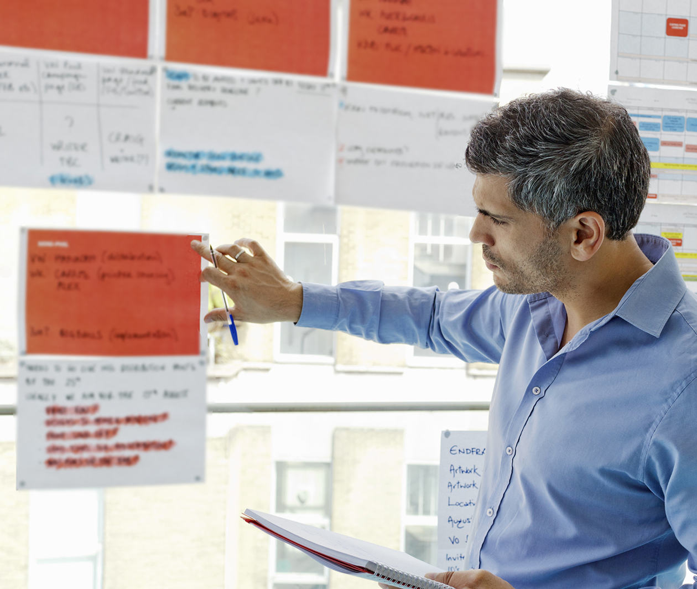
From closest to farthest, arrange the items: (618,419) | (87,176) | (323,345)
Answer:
(618,419) < (87,176) < (323,345)

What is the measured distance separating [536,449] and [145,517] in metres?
0.75

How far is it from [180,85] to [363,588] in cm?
108

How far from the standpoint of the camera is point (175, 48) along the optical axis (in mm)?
1100

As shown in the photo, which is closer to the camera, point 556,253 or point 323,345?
point 556,253

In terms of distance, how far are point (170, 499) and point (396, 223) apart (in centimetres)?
69

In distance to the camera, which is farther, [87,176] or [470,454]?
[470,454]

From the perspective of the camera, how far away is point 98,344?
112cm

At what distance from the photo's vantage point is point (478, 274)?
1352 millimetres

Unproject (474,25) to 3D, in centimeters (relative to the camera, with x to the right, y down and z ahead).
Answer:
(25, -53, 123)

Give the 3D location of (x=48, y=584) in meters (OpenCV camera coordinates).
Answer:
(-0.57, 0.56, 1.21)

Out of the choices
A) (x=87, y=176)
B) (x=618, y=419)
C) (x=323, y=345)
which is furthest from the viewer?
(x=323, y=345)

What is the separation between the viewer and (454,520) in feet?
4.42

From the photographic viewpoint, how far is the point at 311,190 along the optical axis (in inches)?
46.2

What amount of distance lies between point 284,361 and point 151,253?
0.33 metres

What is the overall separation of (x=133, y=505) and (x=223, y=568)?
23 centimetres

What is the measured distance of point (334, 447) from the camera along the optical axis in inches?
51.0

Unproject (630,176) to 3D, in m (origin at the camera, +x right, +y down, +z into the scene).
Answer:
(0.38, -0.16, 0.85)

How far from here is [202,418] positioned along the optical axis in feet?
3.86

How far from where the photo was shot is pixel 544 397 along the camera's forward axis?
0.95 metres

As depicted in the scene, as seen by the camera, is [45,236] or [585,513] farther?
[45,236]

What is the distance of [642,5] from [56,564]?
1.63m

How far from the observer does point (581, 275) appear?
911 millimetres
